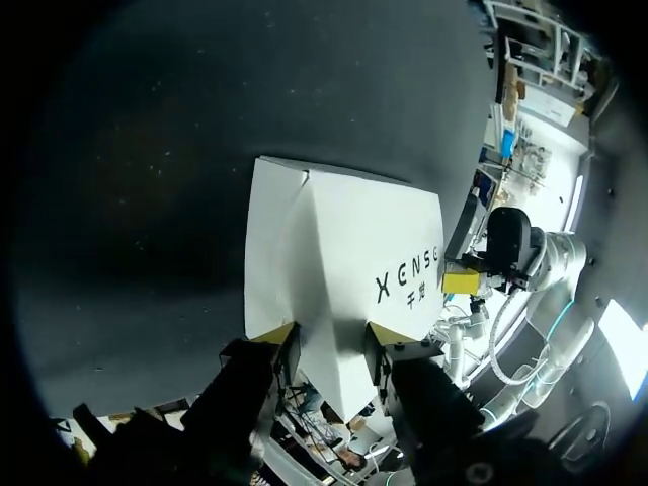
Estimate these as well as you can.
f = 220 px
From where this photo was taken, how far away is the surface at 189,180? Answer: approx. 8.3 centimeters
Say whether the surface at 368,117 sits closer to the lens than the box seen at 344,254 does. Answer: no
Distance between the surface at 208,312 and the box seen at 344,254 please Answer: approx. 10.3 centimeters
How far away does the surface at 162,270 sit from the point where this was shot? Answer: approx. 9.0 centimeters
distance camera the surface at 208,368 Answer: approx. 14.2 centimeters
